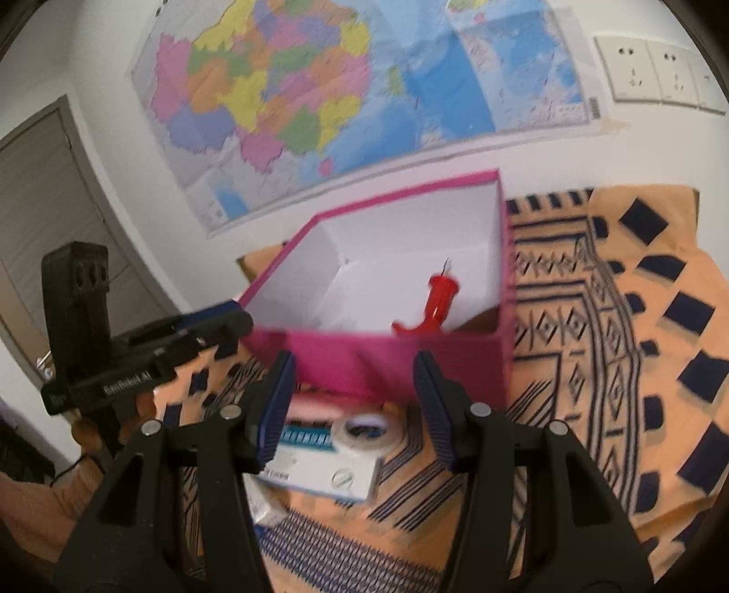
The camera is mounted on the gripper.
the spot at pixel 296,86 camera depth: 350 mm
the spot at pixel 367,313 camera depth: 365 mm
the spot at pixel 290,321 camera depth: 388 mm
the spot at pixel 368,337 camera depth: 177 mm
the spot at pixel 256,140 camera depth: 454 mm
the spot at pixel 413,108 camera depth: 309 mm
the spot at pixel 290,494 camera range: 202 mm
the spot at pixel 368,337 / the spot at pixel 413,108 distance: 304 mm
